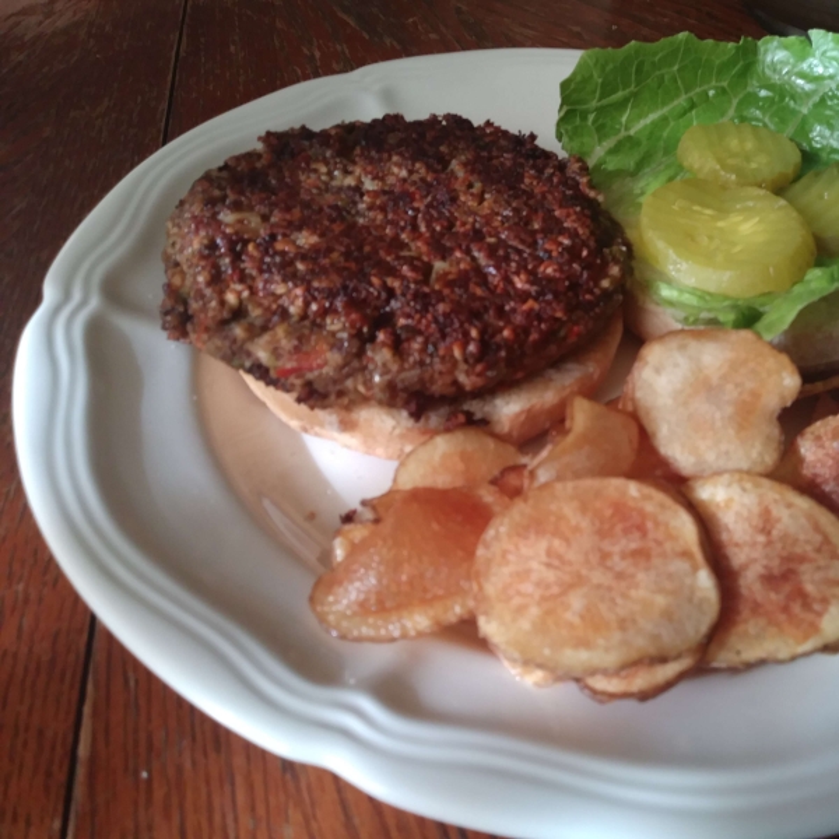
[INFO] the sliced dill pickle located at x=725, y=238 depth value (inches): 10
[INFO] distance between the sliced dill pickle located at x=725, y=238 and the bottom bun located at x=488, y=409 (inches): 3
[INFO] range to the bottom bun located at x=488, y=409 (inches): 10
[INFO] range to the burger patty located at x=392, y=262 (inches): 10
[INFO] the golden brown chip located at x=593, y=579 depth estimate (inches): 8
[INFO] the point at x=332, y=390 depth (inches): 9
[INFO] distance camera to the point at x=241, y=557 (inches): 9
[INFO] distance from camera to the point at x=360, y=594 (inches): 8
